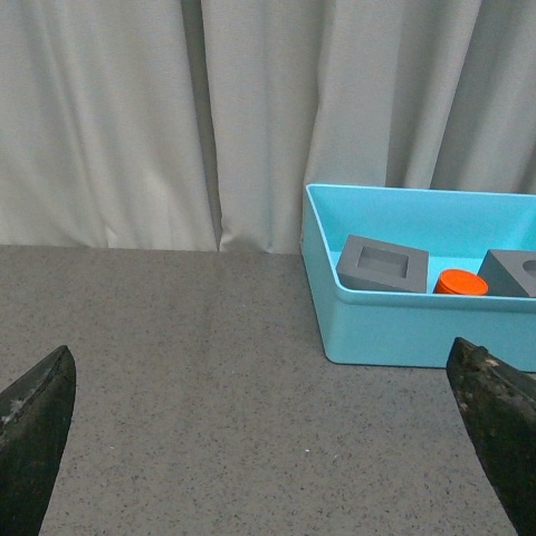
Tell me whether the jaws would still fall short of the square-recess cube seen at x=372, y=265 once pushed 20 cm along their axis. Write 1 for yes and 0 for no.
1

Approach-axis distance from fingertips to the blue box seen at x=369, y=326, please. Tell me briefly.
Looks like 26.7 cm.

What is the lateral distance, with direction, from the gripper tips to the blue box seen at x=369, y=326? Tell me briefly.
Should be 14.0 cm right.

How far do the fingertips need to slide left or right to match up with the square-recess cube seen at x=372, y=265? Tell me briefly.
Just about 16.3 cm right.

